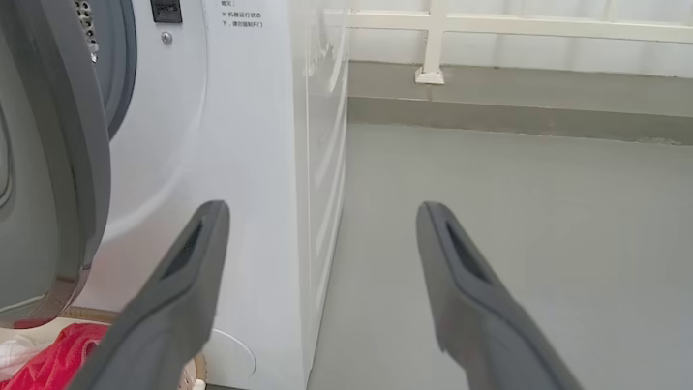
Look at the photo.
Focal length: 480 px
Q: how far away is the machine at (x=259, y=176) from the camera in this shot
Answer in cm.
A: 38.7
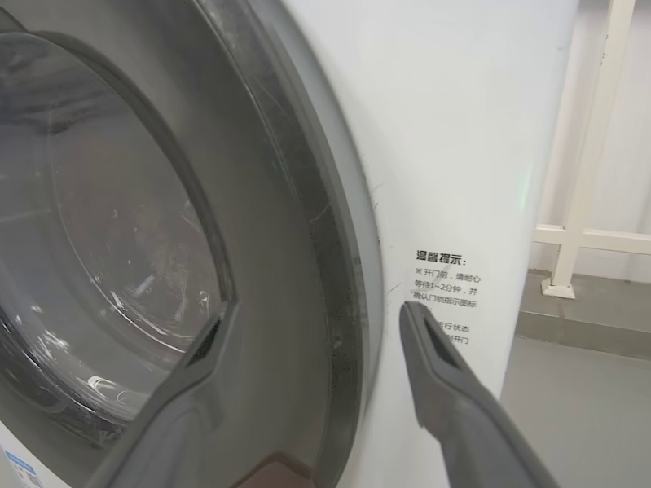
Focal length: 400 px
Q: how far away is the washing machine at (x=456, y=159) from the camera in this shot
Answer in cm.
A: 17.2
